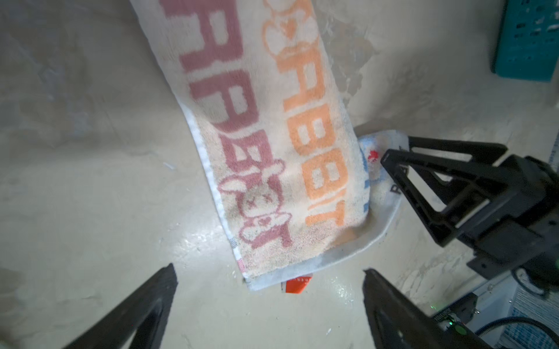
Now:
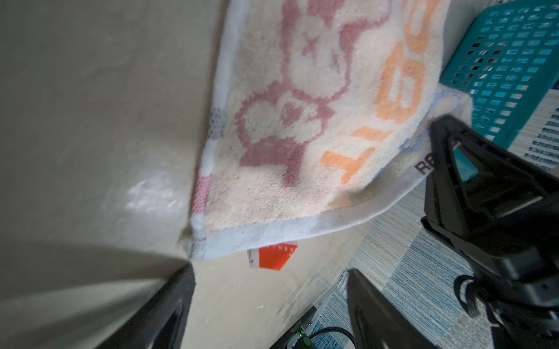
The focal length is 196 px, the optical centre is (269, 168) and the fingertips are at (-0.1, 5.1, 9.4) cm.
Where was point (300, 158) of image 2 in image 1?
[286, 230]
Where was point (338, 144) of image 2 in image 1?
[309, 213]
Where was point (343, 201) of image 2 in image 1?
[347, 236]
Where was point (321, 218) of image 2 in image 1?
[325, 255]
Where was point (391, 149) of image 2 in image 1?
[360, 192]
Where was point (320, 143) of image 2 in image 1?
[295, 218]
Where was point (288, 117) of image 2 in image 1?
[264, 223]
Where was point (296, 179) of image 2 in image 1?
[290, 241]
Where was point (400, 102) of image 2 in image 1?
[329, 180]
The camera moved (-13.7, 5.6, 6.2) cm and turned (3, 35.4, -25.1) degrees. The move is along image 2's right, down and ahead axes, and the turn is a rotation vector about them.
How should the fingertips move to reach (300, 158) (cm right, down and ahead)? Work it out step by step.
Match in image 1: (286, 230)
Lens distortion: small
Corrected for the turn = (286, 230) rotated by (-3, -35.4, 25.1) degrees = (117, 226)
Disparity in x = 117 − 300 = -183 px
Pixels from centre = 117 − 269 = -152 px
Depth = (focal length × move right − pixels from centre × move ahead) / disparity = (196 × (-13.7) − (-152) × 6.2) / (-183) = (-2685.2 − (-942.4)) / (-183) = -1742.8 / (-183) = 9.5 cm
Right of the camera = (x − centre x) × depth / focal length = (300 − 269) × 9.5 / 196 = 1.5 cm
Down from the camera = (y − centre y) × depth / focal length = (158 − 168) × 9.5 / 196 = -0.5 cm
From the fingertips = (right, down, depth) − fingertips = (1.5, -0.5, 9.5) − (-0.1, 5.1, 9.4) = (1.6, -5.6, 0.1) cm
Would closing now pinch that exact spot? no
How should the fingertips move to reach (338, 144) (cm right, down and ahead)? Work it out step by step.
Match in image 1: (309, 213)
Lens distortion: small
Corrected for the turn = (309, 213) rotated by (-3, -35.4, 25.1) degrees = (156, 215)
Disparity in x = 156 − 338 = -182 px
Pixels from centre = 156 − 269 = -113 px
Depth = (focal length × move right − pixels from centre × move ahead) / disparity = (196 × (-13.7) − (-113) × 6.2) / (-182) = (-2685.2 − (-700.6)) / (-182) = -1984.6 / (-182) = 10.9 cm
Right of the camera = (x − centre x) × depth / focal length = (338 − 269) × 10.9 / 196 = 3.8 cm
Down from the camera = (y − centre y) × depth / focal length = (144 − 168) × 10.9 / 196 = -1.3 cm
From the fingertips = (right, down, depth) − fingertips = (3.8, -1.3, 10.9) − (-0.1, 5.1, 9.4) = (3.9, -6.4, 1.5) cm
Would closing now pinch that exact spot? no
